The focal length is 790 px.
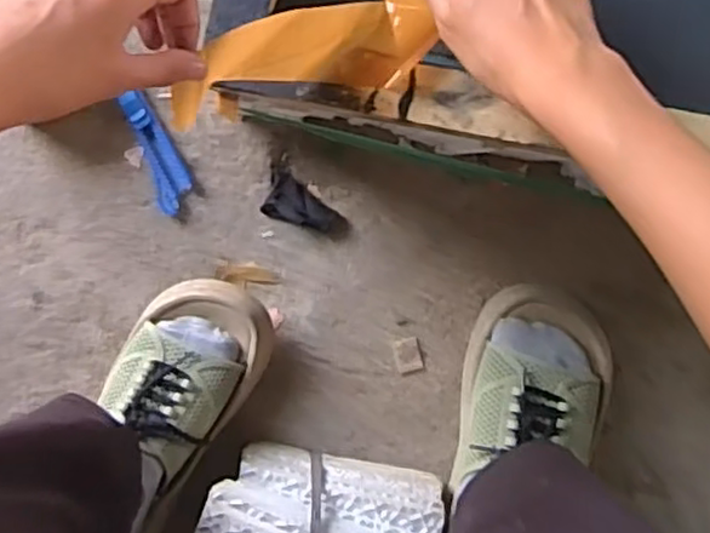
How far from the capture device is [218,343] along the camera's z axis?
23.38 inches

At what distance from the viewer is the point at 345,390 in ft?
2.12

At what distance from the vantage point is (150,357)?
1.912ft

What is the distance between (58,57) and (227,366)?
1.099ft

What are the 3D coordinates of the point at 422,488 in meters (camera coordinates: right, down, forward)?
(0.048, 0.171, 0.630)

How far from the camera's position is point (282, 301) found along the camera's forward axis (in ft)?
2.11

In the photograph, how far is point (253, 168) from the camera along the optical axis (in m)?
0.63

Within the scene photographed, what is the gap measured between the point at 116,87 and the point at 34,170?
336mm

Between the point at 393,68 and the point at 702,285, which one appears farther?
the point at 393,68

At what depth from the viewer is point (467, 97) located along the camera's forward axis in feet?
1.49

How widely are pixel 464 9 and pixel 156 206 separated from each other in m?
0.33

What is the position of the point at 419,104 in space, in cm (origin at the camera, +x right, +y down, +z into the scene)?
(3.5, -9.3, 45.4)

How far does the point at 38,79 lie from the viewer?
30.2 centimetres

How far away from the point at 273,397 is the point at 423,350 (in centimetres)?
12.6

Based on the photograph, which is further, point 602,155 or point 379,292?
point 379,292

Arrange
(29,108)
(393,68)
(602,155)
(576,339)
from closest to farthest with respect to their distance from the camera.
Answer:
(29,108), (602,155), (393,68), (576,339)

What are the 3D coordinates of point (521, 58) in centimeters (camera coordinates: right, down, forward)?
(7.6, -9.7, 37.6)

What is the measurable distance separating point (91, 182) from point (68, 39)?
1.127 feet

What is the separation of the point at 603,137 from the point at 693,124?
135 millimetres

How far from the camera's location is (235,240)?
2.092ft

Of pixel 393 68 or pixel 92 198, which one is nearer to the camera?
pixel 393 68

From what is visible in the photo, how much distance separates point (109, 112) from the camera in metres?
0.62

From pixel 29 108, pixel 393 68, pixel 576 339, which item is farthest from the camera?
pixel 576 339
